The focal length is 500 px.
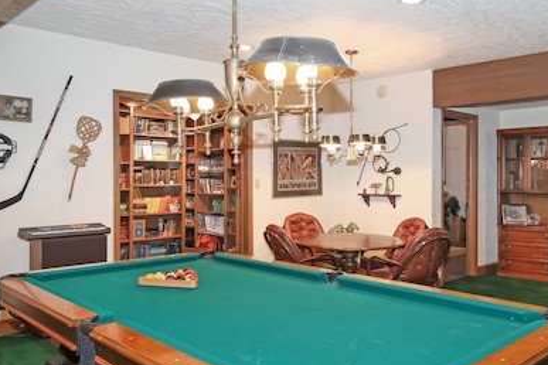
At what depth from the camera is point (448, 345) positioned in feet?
5.51

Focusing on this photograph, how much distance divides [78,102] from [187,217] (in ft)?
8.28

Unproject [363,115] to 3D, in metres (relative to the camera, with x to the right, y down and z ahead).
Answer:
(1.16, -0.87, 6.42)

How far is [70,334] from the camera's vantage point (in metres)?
2.02

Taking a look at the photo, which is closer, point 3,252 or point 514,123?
point 3,252

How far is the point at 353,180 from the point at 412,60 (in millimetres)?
1882

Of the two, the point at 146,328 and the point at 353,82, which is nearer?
the point at 146,328

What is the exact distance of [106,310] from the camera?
7.19 feet

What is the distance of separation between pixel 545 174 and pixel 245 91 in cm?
410

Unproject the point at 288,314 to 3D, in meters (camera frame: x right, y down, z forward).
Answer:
(0.06, 0.55, 2.10)

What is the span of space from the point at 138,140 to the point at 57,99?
1836 millimetres

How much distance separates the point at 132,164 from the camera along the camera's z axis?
234 inches

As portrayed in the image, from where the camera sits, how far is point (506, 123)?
7.00 meters

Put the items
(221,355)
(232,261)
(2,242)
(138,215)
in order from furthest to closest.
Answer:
1. (138,215)
2. (2,242)
3. (232,261)
4. (221,355)

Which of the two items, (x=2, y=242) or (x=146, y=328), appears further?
(x=2, y=242)

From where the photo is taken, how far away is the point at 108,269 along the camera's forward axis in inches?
125

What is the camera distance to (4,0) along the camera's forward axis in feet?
8.00

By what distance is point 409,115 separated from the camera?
19.4 ft

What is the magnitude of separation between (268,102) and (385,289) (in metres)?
4.01

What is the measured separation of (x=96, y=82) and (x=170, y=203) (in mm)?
2194

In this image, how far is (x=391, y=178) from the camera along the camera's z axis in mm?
6113

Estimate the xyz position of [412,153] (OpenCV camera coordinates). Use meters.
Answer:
(1.66, -0.35, 5.89)

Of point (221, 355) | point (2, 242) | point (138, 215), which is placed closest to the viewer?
point (221, 355)
